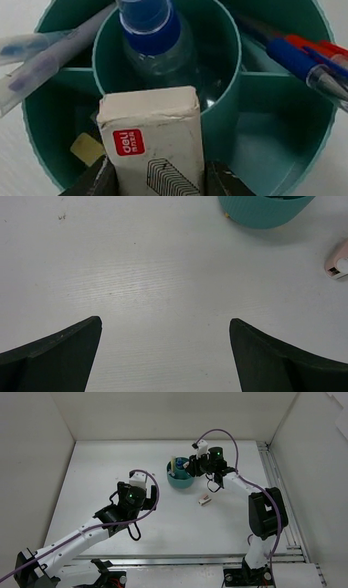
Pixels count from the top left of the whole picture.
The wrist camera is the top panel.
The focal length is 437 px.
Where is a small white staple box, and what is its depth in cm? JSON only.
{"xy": [150, 135], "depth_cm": 12.9}
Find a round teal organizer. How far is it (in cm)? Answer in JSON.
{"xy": [310, 21], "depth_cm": 21.0}
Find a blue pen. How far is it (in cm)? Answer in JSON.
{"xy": [321, 77], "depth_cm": 17.2}
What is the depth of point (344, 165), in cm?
27.0
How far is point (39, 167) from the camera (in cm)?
29.9
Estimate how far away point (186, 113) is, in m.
0.129
